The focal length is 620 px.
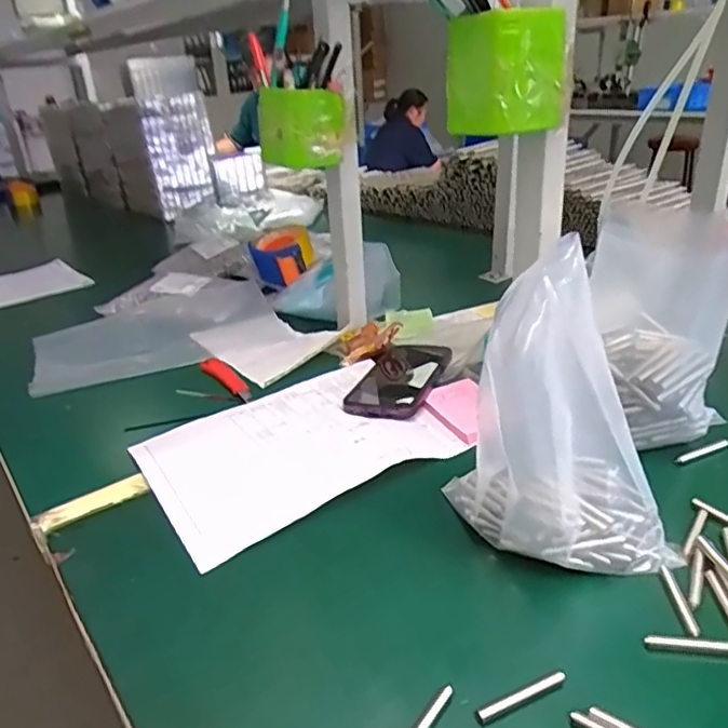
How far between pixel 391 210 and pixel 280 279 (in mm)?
656

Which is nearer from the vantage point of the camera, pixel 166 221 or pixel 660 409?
pixel 660 409

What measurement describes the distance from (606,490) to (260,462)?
0.312m

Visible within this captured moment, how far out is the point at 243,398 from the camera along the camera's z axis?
28.17 inches

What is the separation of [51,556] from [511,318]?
1.337ft

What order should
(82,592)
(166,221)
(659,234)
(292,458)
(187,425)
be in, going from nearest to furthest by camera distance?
(82,592), (292,458), (187,425), (659,234), (166,221)

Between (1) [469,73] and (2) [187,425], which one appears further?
(2) [187,425]

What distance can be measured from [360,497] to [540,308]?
0.733 ft

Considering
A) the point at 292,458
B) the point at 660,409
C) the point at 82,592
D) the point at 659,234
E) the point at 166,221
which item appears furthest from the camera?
the point at 166,221

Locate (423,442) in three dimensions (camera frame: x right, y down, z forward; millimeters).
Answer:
(58, 76, 603)

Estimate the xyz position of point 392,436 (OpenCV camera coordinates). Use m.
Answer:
(0.028, 0.070, 0.601)

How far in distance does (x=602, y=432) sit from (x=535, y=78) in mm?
267

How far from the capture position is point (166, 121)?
170.6 centimetres

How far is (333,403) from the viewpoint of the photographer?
686mm

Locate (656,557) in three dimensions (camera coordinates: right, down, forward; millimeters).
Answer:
(210, 139, 449)

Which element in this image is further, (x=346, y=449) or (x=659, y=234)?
(x=659, y=234)

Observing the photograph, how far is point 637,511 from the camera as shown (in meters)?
0.449

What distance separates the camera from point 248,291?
100.9 centimetres

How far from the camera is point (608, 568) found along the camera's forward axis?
44.3 centimetres

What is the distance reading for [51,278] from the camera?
128.8cm

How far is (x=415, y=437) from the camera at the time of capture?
0.606 m

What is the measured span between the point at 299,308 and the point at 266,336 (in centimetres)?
6.5

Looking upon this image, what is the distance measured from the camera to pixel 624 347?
1.844ft
